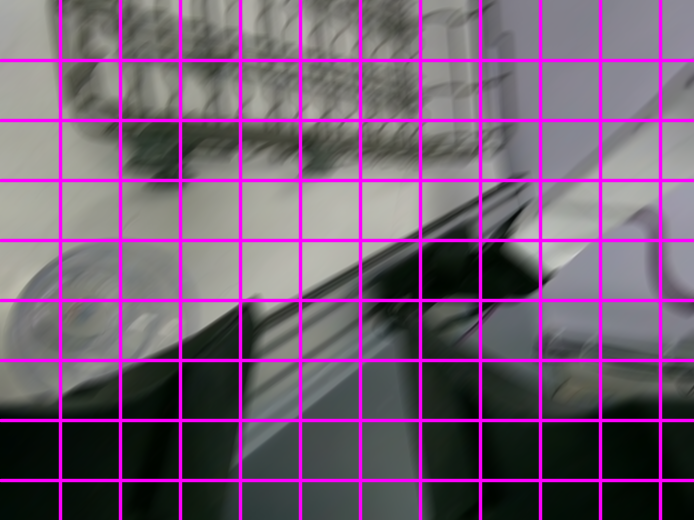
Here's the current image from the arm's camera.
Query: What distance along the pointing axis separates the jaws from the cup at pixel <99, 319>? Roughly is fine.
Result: Measured along the approach axis, the fingertips are short of the cup at pixel <99, 319> by 69 mm.
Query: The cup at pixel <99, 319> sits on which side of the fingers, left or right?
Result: Aligning the TCP with the cup at pixel <99, 319> requires a shift to the left.
